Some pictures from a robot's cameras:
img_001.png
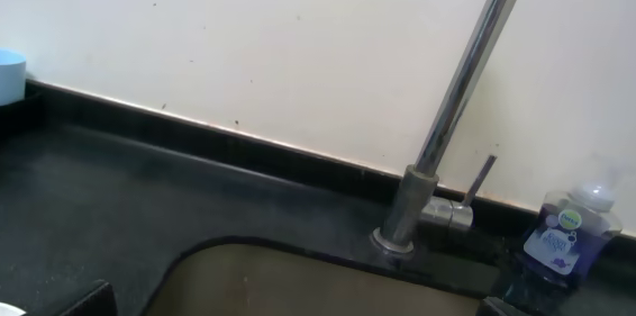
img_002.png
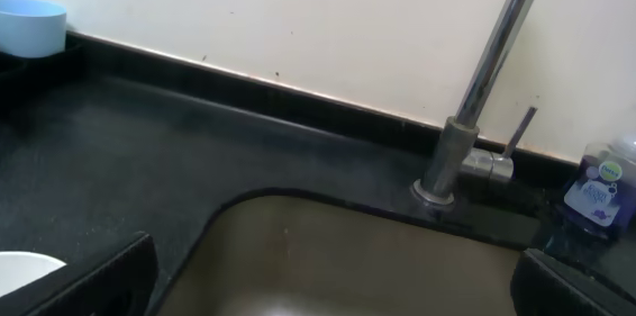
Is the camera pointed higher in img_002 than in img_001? no
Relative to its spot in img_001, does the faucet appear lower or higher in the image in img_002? higher
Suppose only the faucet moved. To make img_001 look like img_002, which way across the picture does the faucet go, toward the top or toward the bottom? toward the top
